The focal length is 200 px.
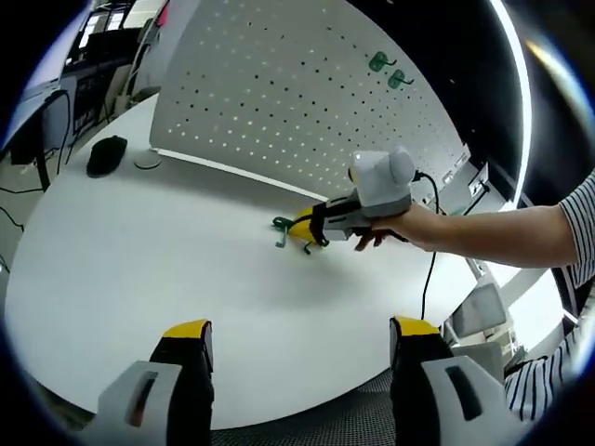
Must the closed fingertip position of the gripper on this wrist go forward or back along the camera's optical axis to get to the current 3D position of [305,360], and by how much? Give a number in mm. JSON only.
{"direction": "forward", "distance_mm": 59}

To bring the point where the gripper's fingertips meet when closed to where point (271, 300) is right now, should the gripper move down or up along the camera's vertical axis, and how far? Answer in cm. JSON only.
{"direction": "down", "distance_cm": 3.2}

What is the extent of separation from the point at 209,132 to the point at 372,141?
0.308m

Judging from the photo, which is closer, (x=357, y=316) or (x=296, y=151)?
(x=357, y=316)

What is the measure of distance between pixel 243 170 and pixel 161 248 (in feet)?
0.718

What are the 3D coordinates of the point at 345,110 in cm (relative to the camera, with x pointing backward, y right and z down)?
(-29.3, 8.1, -21.0)

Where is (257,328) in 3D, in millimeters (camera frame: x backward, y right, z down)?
(-184, -43, 103)

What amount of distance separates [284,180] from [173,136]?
23.4 cm

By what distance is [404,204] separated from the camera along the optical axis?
0.211m

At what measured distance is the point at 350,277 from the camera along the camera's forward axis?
320 mm

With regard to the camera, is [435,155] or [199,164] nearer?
[199,164]

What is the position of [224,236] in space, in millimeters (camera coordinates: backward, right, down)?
(-242, -97, 9)

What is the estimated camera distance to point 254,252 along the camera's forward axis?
0.824 feet

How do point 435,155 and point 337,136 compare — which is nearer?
point 337,136

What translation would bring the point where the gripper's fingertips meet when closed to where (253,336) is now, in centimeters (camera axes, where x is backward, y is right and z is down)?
(-5.1, -4.4, 5.9)

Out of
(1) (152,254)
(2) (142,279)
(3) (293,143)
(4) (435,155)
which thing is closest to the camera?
(2) (142,279)

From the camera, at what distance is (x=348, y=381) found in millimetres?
183

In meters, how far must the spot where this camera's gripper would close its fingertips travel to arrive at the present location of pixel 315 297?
0.137

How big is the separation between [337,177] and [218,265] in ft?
1.007

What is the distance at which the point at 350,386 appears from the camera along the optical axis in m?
0.178

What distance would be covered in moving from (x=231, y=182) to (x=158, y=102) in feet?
0.653

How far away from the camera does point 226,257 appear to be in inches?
8.76

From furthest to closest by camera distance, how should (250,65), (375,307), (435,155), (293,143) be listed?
(435,155), (293,143), (375,307), (250,65)

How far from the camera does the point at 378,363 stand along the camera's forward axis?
0.721 feet

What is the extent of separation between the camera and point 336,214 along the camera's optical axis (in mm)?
280

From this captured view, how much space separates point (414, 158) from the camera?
40.6 centimetres

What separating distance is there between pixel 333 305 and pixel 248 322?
0.125 metres
